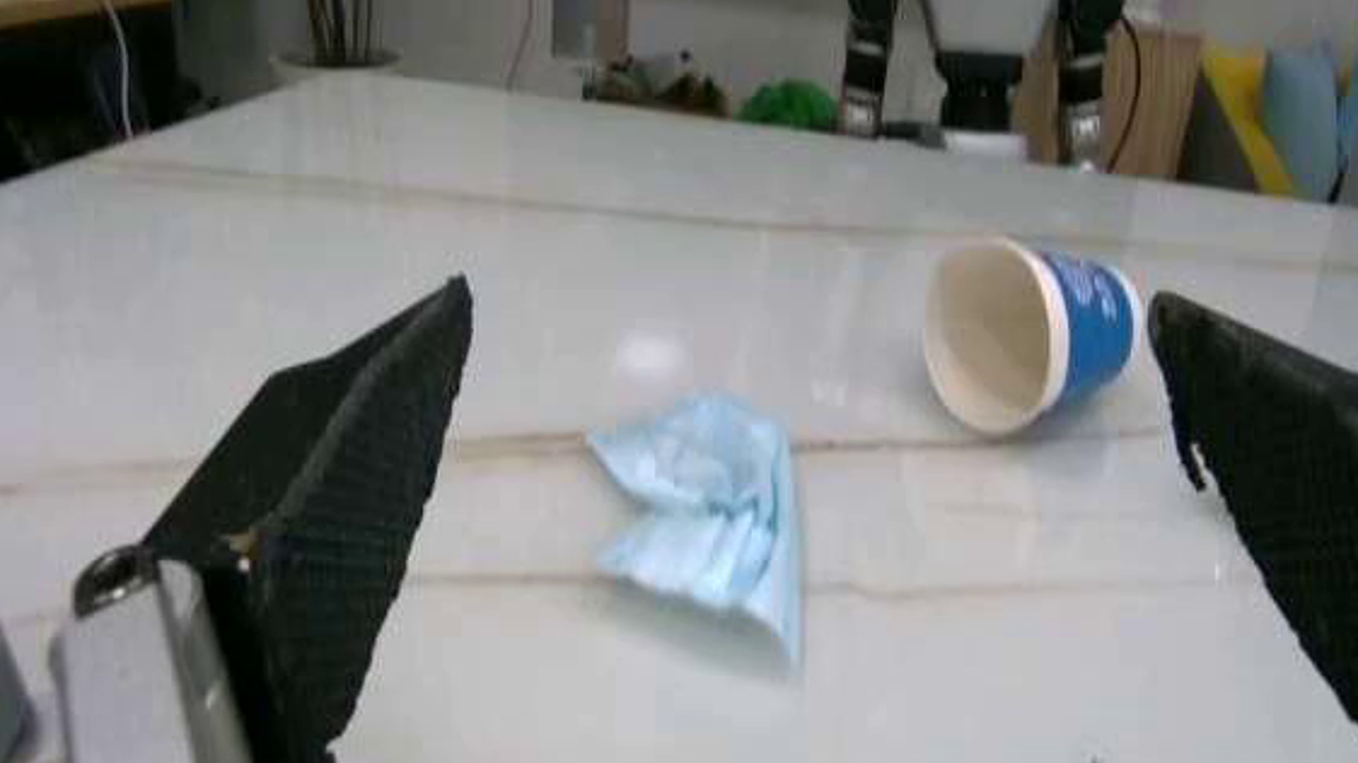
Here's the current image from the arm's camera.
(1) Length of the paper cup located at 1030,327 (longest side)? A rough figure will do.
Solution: 115 mm.
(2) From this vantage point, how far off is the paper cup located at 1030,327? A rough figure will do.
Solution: 442 mm.
